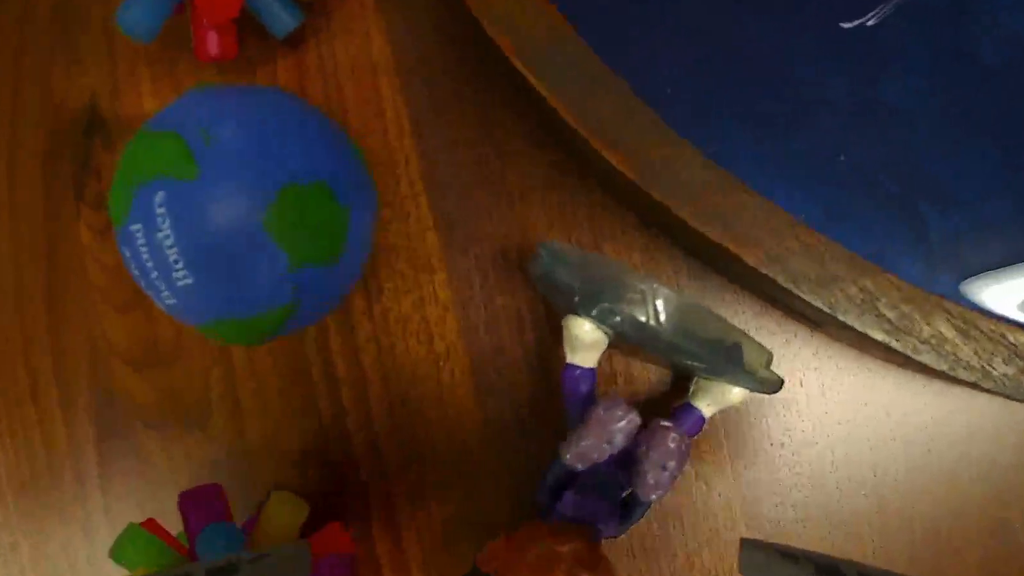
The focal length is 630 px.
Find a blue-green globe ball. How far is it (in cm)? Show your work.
Pixel: (240, 193)
Endpoints: (164, 109), (324, 315)
Apparent span = √((324 - 164)² + (315 - 109)²) = 261 px
True span ≈ 5.9 cm
Distance from the camera = focal length · true span / apparent span = 630 · 5.9 / 261 = 14.2 cm
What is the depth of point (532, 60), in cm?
13.1
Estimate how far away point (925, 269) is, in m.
0.153
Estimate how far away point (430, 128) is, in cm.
18.1
